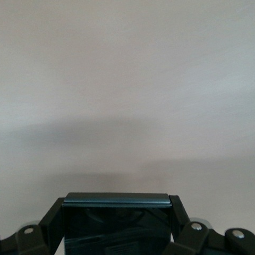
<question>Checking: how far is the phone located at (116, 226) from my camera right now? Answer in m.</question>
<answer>approx. 0.132 m</answer>
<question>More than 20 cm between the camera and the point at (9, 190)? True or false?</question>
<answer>true</answer>
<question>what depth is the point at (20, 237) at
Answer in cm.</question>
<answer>approx. 10.3 cm</answer>
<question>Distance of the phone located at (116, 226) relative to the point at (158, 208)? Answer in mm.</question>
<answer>approx. 29 mm</answer>
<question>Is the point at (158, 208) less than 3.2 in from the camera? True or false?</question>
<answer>false</answer>
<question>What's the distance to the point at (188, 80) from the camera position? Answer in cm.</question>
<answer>approx. 23.3 cm</answer>
